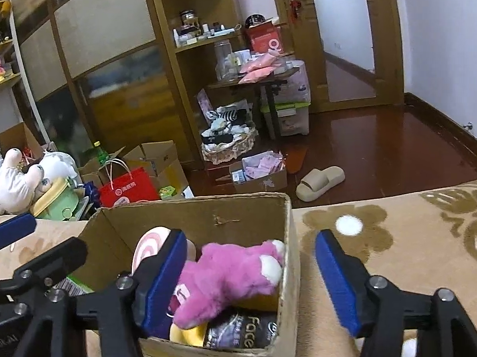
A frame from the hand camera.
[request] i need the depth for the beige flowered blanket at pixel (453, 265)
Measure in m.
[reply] 0.196 m
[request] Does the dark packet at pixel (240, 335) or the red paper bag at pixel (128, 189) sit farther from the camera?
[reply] The red paper bag
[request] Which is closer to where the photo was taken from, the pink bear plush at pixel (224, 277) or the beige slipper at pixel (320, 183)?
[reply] The pink bear plush
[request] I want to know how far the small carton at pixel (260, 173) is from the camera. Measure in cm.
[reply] 109.3 cm
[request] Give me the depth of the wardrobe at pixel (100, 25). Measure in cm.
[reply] 98.1 cm
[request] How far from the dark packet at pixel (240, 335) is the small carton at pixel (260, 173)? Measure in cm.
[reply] 94.1 cm
